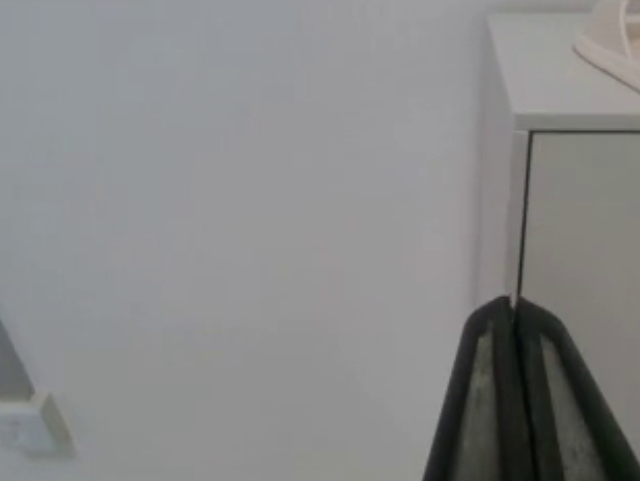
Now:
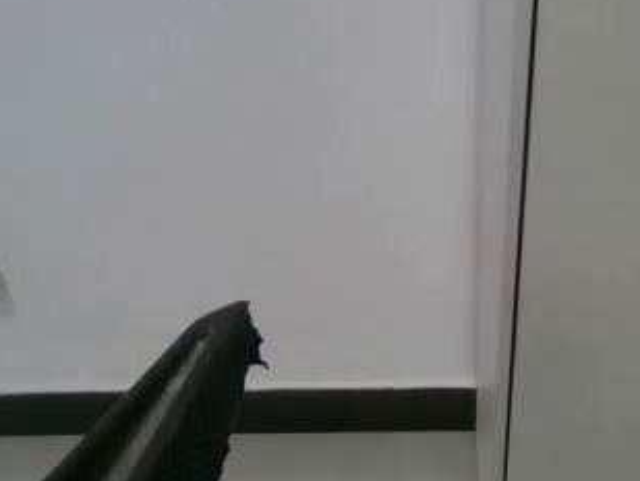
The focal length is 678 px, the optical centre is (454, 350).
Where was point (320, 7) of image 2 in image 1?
[346, 247]
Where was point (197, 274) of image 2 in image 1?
[235, 430]
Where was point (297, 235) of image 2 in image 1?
[320, 403]
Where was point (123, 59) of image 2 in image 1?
[181, 281]
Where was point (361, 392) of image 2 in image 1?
out of view
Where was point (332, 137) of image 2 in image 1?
[353, 336]
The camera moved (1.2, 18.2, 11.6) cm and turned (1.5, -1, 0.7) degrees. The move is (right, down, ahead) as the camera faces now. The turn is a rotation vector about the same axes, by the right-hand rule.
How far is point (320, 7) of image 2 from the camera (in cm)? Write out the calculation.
Match in image 1: (346, 247)
Lens distortion: small
Without the rotation = (346, 247) rotated by (-1.5, 1, -0.7) degrees = (357, 267)
Parallax in y = 267 - 7 = 260 px
Pixels from centre = 267 - 350 = -83 px
Depth = (focal length * move down - pixels from centre * move ahead) / parallax = (678 * 18.2 - (-83) * 11.6) / 260 = (12339.6 - (-962.8)) / 260 = 13302.4 / 260 = 51.2 cm
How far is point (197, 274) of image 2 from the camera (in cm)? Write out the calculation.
Match in image 1: (235, 430)
Lens distortion: small
Without the rotation = (235, 430) rotated by (-1.5, 1, -0.7) degrees = (248, 450)
Parallax in y = 450 - 274 = 176 px
Pixels from centre = 450 - 350 = 100 px
Depth = (focal length * move down - pixels from centre * move ahead) / parallax = (678 * 18.2 - 100 * 11.6) / 176 = (12339.6 - 1160) / 176 = 11179.6 / 176 = 63.5 cm
